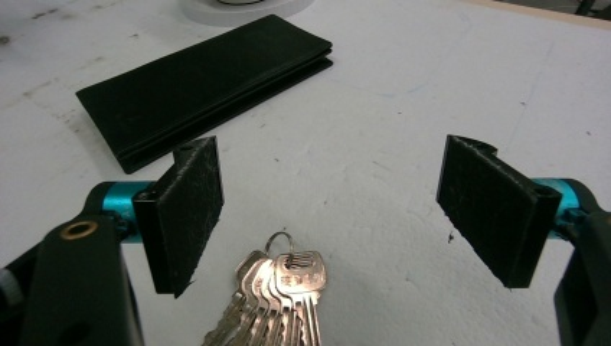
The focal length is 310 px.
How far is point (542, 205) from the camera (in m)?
0.070
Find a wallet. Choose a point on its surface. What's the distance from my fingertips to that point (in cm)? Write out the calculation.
Where the fingertips would meet: pixel (330, 190), depth ≈ 11.2 cm
Wallet: pixel (164, 103), depth ≈ 21.7 cm
Forward = object depth − fingertip depth = 21.7 − 11.2 = 10.5 cm
Right of the fingertips ≈ -10.6 cm
Down from the fingertips ≈ -5.5 cm
Straight-line distance = √(forward² + right² + down²) = √(10.5² + (-10.6)² + (-5.5)²) = 15.9 cm
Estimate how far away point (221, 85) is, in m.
0.228
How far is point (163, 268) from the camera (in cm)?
7.5
